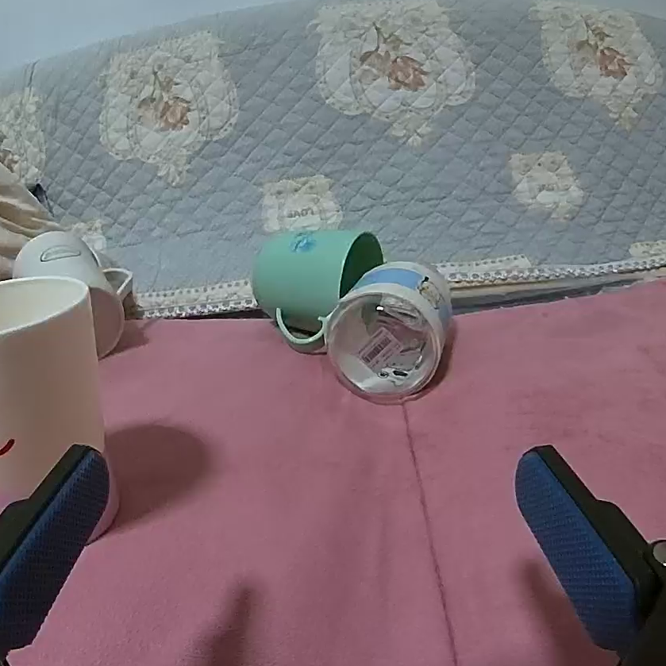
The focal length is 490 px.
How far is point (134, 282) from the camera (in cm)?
53.4
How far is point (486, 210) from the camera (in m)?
0.52
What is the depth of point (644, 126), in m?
0.50
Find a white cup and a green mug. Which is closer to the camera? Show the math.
White cup: at (7, 357), depth ≈ 14.0 cm
Green mug: at (303, 271), depth ≈ 38.5 cm
Comparison: 14.0 < 38.5
Closer: white cup
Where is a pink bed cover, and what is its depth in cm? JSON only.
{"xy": [321, 600], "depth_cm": 16.6}
